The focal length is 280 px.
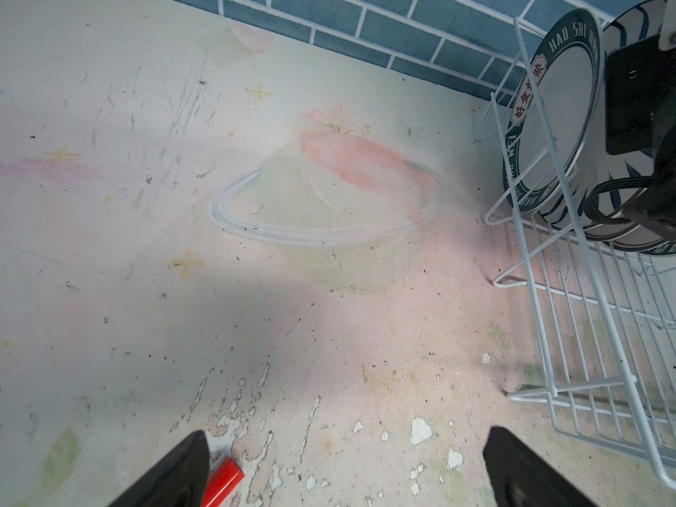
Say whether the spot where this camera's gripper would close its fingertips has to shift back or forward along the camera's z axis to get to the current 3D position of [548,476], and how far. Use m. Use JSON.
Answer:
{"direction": "back", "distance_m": 0.026}

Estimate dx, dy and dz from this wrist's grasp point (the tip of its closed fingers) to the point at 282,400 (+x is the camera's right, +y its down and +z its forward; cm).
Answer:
(-4.4, 4.7, 12.1)

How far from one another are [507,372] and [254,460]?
243 millimetres

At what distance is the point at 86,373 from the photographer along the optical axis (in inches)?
7.46

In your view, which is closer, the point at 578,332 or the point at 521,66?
the point at 578,332

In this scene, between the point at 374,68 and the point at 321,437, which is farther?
the point at 374,68

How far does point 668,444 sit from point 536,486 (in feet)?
1.32

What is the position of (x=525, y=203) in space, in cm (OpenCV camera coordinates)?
(21.3, -5.2, 31.9)

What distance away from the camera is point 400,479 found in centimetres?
20.6

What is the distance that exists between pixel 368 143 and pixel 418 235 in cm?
13.0

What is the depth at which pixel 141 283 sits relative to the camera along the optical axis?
0.734ft

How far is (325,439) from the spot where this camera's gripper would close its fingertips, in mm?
139

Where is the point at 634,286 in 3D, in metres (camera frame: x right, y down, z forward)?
(0.402, 0.042, 0.369)

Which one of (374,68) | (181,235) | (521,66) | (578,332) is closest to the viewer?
(181,235)

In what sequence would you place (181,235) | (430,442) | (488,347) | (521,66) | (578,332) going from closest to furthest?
(430,442), (181,235), (488,347), (578,332), (521,66)

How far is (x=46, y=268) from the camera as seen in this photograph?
0.21 m

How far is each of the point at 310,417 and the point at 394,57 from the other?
19.36 inches

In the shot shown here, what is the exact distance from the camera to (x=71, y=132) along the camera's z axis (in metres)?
0.27

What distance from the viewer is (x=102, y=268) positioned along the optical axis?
0.22 meters

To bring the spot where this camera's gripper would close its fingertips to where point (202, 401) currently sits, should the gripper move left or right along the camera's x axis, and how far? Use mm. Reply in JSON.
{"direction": "left", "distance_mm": 98}

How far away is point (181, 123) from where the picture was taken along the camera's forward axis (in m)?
0.30

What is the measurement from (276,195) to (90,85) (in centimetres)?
20.1

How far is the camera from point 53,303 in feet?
0.67

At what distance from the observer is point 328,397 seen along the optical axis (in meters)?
0.22

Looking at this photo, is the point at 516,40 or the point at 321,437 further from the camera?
the point at 516,40

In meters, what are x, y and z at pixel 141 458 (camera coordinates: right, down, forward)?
(-0.125, 0.122, 0.176)

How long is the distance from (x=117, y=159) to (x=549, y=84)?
443 millimetres
